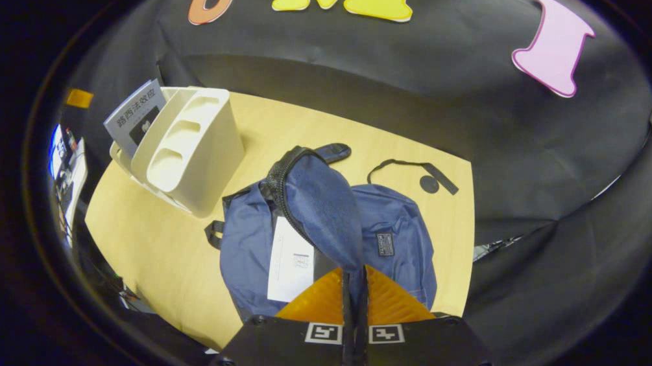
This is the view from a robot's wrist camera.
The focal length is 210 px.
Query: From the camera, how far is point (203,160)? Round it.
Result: 35 cm or so.
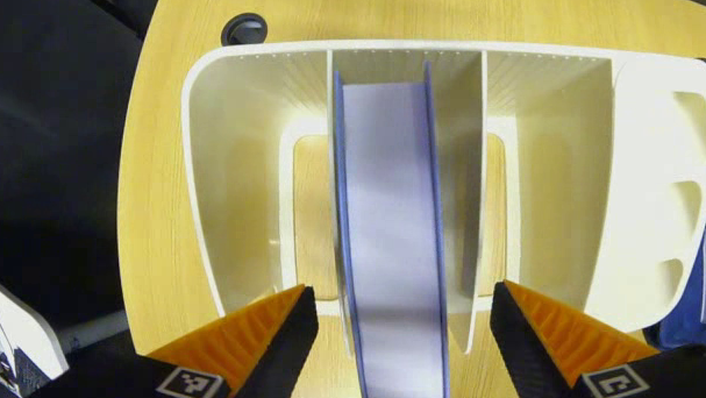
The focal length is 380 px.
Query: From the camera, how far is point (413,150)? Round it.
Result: 12 cm or so.
